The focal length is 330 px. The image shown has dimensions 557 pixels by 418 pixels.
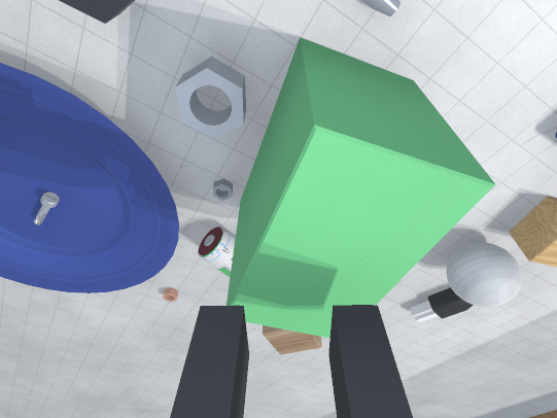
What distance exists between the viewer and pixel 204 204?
7.26 inches

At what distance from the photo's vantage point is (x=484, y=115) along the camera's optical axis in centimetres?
15.0

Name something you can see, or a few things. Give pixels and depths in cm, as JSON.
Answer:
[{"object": "block", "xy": [345, 192], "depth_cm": 8.7}, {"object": "plate", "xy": [37, 154], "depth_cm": 15.8}, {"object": "ball", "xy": [484, 274], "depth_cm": 17.9}, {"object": "bolt", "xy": [47, 203], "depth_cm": 16.9}, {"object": "nut", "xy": [222, 194], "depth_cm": 17.6}]

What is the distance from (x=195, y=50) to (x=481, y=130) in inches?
5.13

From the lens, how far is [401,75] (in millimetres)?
138

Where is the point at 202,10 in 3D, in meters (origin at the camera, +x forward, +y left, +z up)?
(0.122, 0.028, 0.073)

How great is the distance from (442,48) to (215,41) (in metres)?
0.09

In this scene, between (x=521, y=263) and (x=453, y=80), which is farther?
(x=521, y=263)

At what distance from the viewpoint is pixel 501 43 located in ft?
0.43

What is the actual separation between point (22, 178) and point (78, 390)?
1.016ft

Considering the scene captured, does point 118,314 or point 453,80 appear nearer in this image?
point 453,80

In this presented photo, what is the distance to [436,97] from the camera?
0.14m

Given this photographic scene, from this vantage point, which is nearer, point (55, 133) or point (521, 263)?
point (55, 133)

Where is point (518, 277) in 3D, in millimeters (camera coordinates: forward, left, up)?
(180, -127, -36)

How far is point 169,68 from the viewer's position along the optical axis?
136 mm

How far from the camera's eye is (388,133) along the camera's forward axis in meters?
0.09

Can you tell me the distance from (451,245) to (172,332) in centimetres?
22.3

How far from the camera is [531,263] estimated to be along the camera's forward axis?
217 mm
